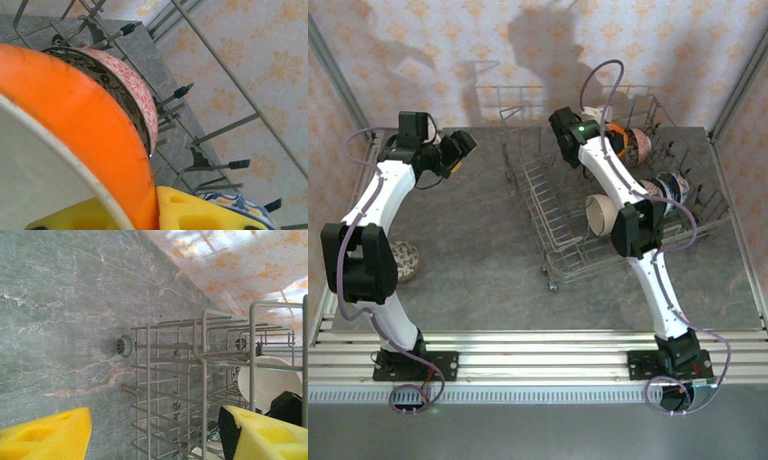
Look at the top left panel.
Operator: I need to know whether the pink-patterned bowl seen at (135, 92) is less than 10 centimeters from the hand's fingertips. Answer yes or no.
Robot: Yes.
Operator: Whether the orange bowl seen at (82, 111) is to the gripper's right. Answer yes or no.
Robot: No.
